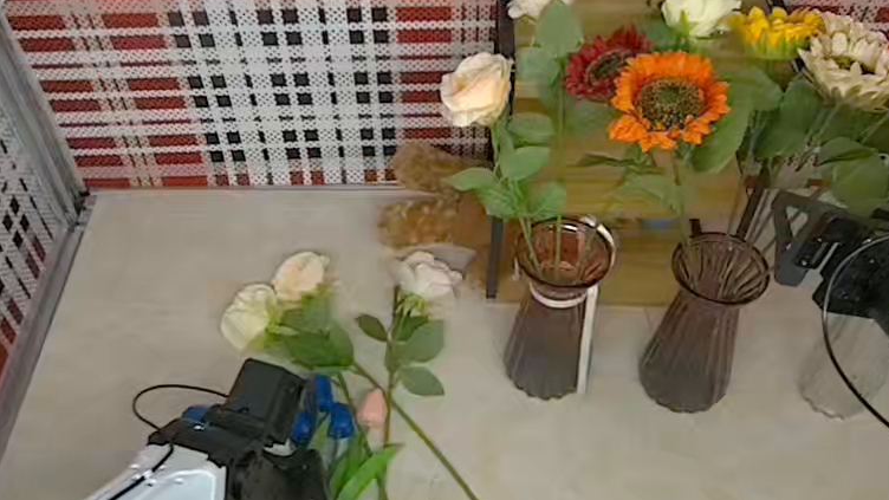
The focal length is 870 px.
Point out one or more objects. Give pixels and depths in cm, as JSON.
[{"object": "large cream sunflower", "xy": [849, 56], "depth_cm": 75.4}, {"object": "white rose flower", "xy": [699, 2], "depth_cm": 80.1}, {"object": "red gerbera flower", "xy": [591, 65], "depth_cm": 79.2}, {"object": "dark ribbed glass vase", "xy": [692, 349], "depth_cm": 93.5}, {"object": "clear glass vase", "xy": [852, 354], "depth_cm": 91.4}, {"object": "pink glass vase", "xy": [560, 263], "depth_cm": 93.4}]
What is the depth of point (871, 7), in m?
1.067
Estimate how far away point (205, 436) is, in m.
0.660
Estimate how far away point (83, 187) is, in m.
1.271
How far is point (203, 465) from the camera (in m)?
0.619
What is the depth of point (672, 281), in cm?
87.8
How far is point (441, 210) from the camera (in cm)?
110.8
